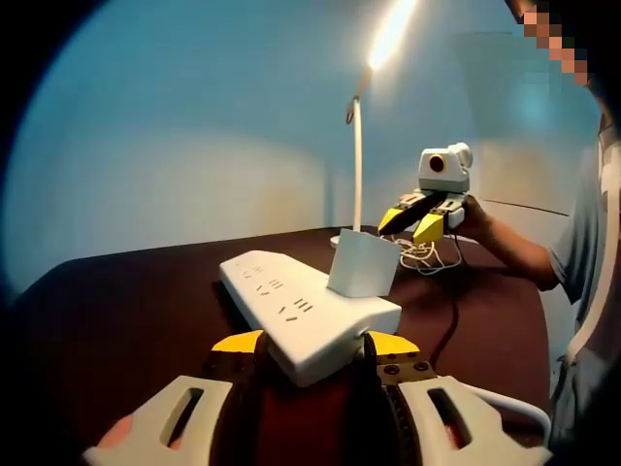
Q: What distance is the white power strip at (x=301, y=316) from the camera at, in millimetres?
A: Looks like 137 millimetres.
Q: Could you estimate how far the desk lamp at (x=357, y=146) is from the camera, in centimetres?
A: Depth: 47.7 centimetres.
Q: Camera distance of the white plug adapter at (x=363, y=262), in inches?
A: Estimated at 6.3 inches.
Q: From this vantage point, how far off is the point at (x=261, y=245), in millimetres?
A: Roughly 520 millimetres from the viewpoint.
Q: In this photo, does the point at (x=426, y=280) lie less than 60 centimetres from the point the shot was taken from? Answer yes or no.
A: Yes.
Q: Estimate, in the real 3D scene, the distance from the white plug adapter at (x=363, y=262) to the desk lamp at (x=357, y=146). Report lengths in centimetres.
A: I'd say 41.2 centimetres.
